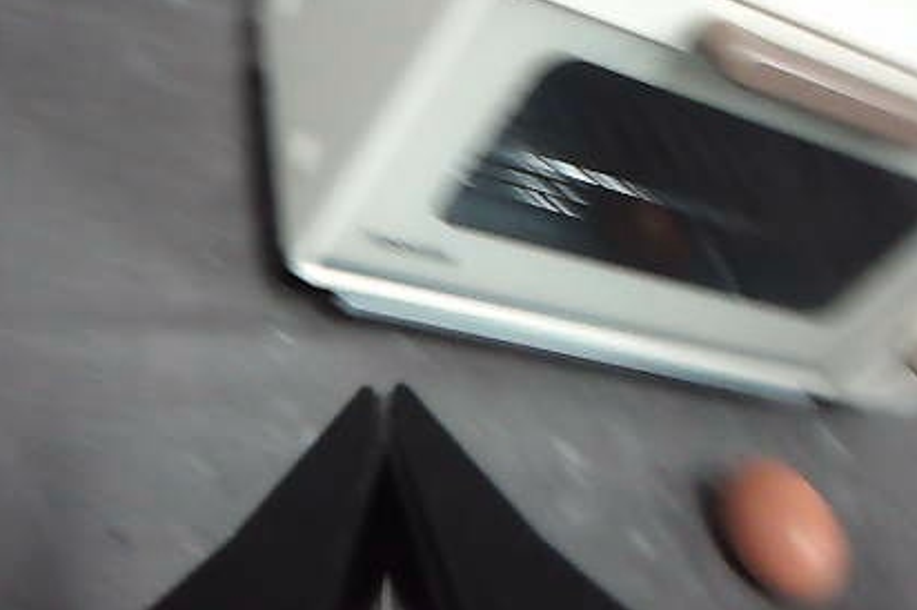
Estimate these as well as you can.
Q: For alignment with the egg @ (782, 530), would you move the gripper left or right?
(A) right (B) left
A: (A) right
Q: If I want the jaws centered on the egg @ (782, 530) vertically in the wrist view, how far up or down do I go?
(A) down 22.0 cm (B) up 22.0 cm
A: (A) down 22.0 cm
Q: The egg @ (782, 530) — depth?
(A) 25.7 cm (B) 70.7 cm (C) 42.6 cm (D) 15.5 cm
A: (C) 42.6 cm
